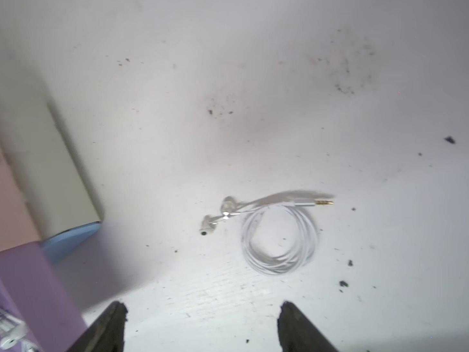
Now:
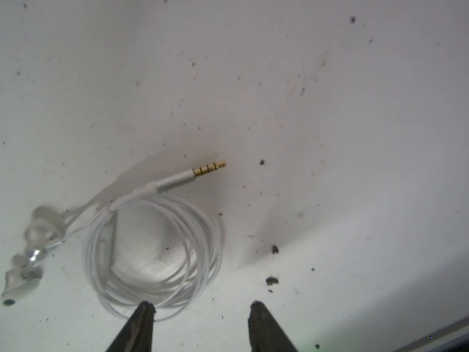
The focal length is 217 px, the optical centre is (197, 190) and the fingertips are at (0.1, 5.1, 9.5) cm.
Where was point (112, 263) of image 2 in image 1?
[252, 236]
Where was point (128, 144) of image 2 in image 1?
[285, 180]
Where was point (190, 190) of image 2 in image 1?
[308, 211]
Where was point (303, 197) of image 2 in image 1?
[375, 237]
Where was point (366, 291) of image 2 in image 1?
[414, 321]
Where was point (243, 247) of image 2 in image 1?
[330, 254]
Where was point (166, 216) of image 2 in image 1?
[290, 220]
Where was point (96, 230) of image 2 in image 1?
[255, 215]
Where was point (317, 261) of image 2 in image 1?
[378, 282]
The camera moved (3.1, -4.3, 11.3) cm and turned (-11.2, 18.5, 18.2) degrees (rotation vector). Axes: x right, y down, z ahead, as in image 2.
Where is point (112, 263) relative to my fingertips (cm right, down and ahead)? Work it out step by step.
In image 1: (252, 236)
Lens distortion: small
Corrected for the turn = (252, 236) rotated by (11.2, -18.5, -18.2) degrees = (186, 185)
Shift in y = 185 - 263 = -78 px
Pixels from centre = 185 - 190 = -5 px
Depth = (focal length * move down - pixels from centre * move ahead) / shift = (217 * (-4.3) - (-5) * 11.3) / (-78) = (-933.1 - (-56.5)) / (-78) = -876.6 / (-78) = 11.2 cm
Right of the camera ~ -4.4 cm
Down from the camera ~ 3.5 cm
From the fingertips = (right, down, depth) - fingertips = (-4.4, 3.5, 11.2) - (0.1, 5.1, 9.5) = (-4.5, -1.6, 1.7) cm
Between the fingers? no
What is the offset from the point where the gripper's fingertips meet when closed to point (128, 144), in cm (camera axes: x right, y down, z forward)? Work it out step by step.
In image 1: (285, 180)
Lens distortion: small
Corrected for the turn = (285, 180) rotated by (11.2, -18.5, -18.2) degrees = (199, 123)
Shift in x = 199 - 128 = 71 px
Pixels from centre = 199 - 197 = 2 px
Depth = (focal length * move right - pixels from centre * move ahead) / shift = (217 * 3.1 - 2 * 11.3) / 71 = (672.7 - 22.6) / 71 = 650.1 / 71 = 9.2 cm
Right of the camera = (x - centre x) * depth / focal length = (128 - 197) * 9.2 / 217 = -2.9 cm
Down from the camera = (y - centre y) * depth / focal length = (144 - 190) * 9.2 / 217 = -2.0 cm
From the fingertips = (right, down, depth) - fingertips = (-2.9, -2.0, 9.2) - (0.1, 5.1, 9.5) = (-3.0, -7.1, -0.3) cm
Between the fingers? no
